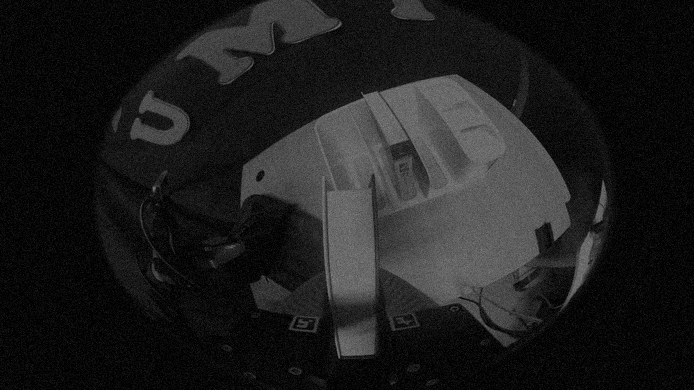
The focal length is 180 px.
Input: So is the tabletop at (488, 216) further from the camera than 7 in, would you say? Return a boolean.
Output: True
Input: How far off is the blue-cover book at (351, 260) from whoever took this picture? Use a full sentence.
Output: Relative to the camera, the blue-cover book at (351, 260) sits at a depth of 4.2 in.
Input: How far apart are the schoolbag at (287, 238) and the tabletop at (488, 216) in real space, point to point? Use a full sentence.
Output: The estimated distance from the tabletop at (488, 216) to the schoolbag at (287, 238) is 21.6 in.
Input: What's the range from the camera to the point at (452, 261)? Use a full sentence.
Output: From where the picture was taken, the point at (452, 261) is about 12.7 in away.
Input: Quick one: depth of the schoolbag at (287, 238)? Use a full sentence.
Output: The estimated depth of the schoolbag at (287, 238) from the camera is 19.2 in.
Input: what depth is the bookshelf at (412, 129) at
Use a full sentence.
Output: The estimated depth of the bookshelf at (412, 129) from the camera is 16.7 in.
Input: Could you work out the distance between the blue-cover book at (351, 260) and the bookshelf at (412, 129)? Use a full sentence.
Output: The vector from the blue-cover book at (351, 260) to the bookshelf at (412, 129) has a length of 17.7 in.
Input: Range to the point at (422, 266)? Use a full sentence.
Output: The point at (422, 266) is at a depth of 13.7 in.
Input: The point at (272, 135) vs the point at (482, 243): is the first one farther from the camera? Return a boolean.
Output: True
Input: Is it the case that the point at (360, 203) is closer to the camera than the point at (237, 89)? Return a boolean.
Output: True
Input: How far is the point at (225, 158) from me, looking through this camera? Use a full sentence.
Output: From the lens, the point at (225, 158) is about 25.1 in away.
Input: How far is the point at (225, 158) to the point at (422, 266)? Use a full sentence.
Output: The direct distance between the point at (225, 158) and the point at (422, 266) works out to 34.6 in.
